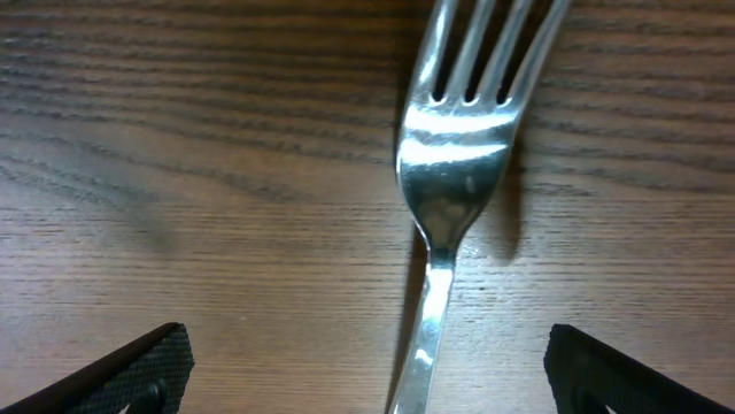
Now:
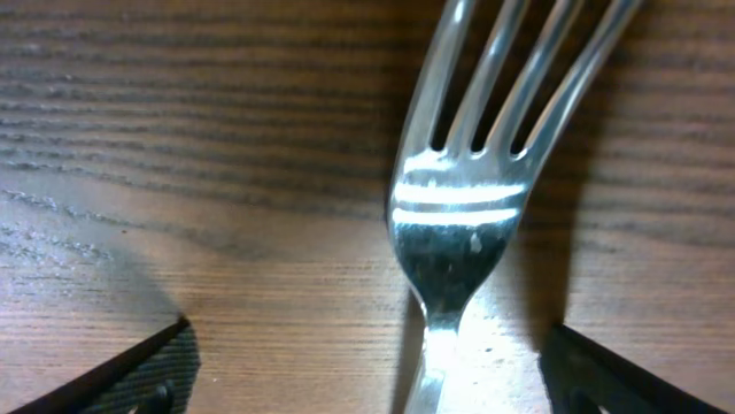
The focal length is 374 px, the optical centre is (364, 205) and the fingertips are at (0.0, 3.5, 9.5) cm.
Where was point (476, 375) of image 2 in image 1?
[471, 313]
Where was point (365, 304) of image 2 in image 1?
[376, 244]
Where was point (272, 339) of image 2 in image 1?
[295, 279]
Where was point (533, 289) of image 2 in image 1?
[519, 229]
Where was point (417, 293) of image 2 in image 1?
[420, 228]
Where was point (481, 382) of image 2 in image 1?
[476, 320]
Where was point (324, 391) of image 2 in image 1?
[337, 330]
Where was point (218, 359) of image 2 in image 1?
[246, 298]
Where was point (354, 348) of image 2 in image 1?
[366, 287]
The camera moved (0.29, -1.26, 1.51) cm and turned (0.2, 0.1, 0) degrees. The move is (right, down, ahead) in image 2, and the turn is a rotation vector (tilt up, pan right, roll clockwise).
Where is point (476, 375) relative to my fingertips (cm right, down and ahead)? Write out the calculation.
In image 1: (471, 313)
Lens distortion: small
With the camera's turn undone = (471, 313) rotated by (-0.2, -0.1, 0) degrees = (470, 314)
Shift in y = 314 − 375 = -61 px
Pixels from centre = 314 − 205 = 109 px
Depth = (focal length × move down − pixels from centre × move ahead) / shift = (374 × (-1.26) − 109 × 1.51) / (-61) = (-471.24 − 164.59) / (-61) = -635.83 / (-61) = 10.4 cm
Right of the camera = (x − centre x) × depth / focal length = (476 − 364) × 10.4 / 374 = 3.1 cm
Down from the camera = (y − centre y) × depth / focal length = (375 − 205) × 10.4 / 374 = 4.7 cm
Offset = (right, down, depth) − fingertips = (3.1, 4.7, 10.4) − (0.0, 3.5, 9.5) = (3.1, 1.2, 0.9) cm
Between the fingers? maybe
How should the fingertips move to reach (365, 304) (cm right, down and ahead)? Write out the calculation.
In image 1: (376, 244)
Lens distortion: small
With the camera's turn undone = (376, 244) rotated by (-0.2, -0.1, 0) degrees = (375, 245)
Shift in y = 245 − 304 = -59 px
Pixels from centre = 245 − 205 = 40 px
Depth = (focal length × move down − pixels from centre × move ahead) / shift = (374 × (-1.26) − 40 × 1.51) / (-59) = (-471.24 − 60.4) / (-59) = -531.64 / (-59) = 9.0 cm
Right of the camera = (x − centre x) × depth / focal length = (365 − 364) × 9.0 / 374 = 0.0 cm
Down from the camera = (y − centre y) × depth / focal length = (304 − 205) × 9.0 / 374 = 2.4 cm
Offset = (right, down, depth) − fingertips = (0.0, 2.4, 9.0) − (0.0, 3.5, 9.5) = (0.0, -1.1, -0.5) cm
Between the fingers? maybe
